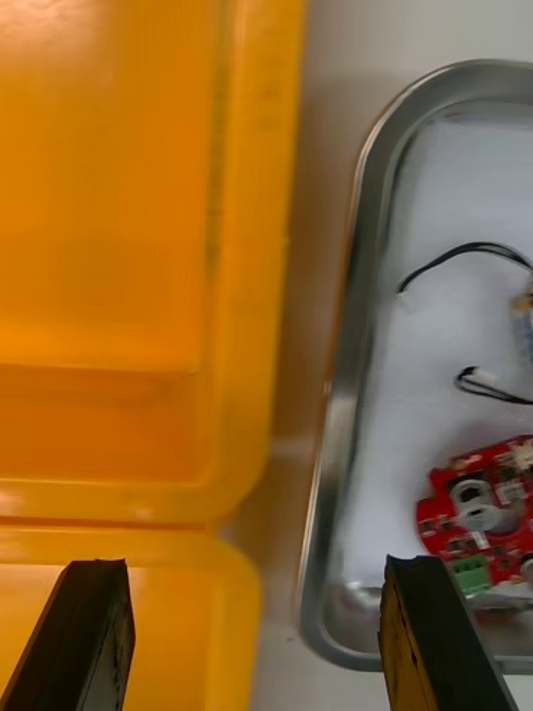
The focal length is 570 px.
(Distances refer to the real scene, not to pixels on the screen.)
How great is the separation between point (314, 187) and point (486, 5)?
8.5 centimetres

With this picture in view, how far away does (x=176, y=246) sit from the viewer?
211 mm

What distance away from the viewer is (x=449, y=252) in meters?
0.217

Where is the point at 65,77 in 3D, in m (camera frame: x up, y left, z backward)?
(0.095, 0.068, -0.184)

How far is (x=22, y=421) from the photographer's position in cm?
20.1

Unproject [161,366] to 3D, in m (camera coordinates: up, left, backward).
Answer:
(-0.004, 0.043, -0.231)

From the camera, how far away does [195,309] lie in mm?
222

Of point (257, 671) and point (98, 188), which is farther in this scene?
point (257, 671)

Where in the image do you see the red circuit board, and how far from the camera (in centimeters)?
(517, 525), 26.3 centimeters

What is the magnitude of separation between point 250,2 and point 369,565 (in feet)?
0.801

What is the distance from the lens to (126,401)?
0.219m

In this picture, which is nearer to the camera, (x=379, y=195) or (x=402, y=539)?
(x=379, y=195)

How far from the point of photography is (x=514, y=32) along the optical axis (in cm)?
19.0

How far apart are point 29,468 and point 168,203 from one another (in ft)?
0.334

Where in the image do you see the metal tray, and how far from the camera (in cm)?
[340, 438], 22.0 cm

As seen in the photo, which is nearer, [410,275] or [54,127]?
[54,127]

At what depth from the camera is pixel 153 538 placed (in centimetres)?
18.5

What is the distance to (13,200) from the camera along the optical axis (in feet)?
0.657

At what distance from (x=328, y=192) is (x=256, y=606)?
0.487ft
